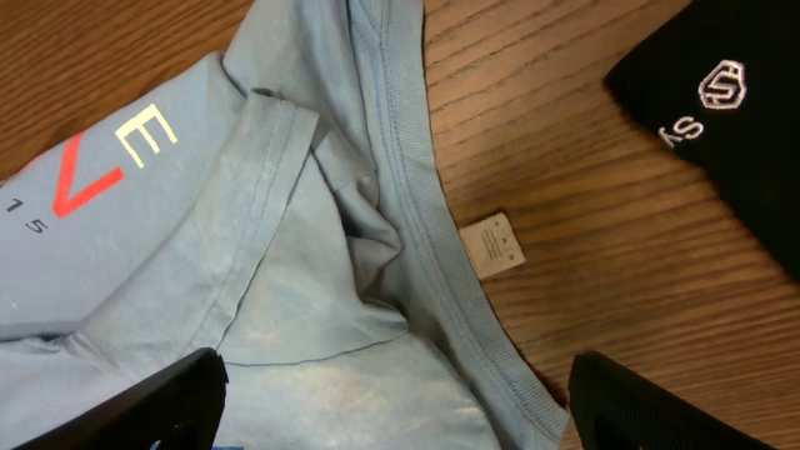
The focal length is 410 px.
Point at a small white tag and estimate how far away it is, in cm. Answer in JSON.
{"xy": [495, 254], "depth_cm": 19.6}
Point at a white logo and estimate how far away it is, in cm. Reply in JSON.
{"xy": [723, 89], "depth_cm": 14.9}
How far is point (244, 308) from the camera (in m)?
0.198
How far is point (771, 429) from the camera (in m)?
0.183
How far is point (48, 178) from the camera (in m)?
0.239
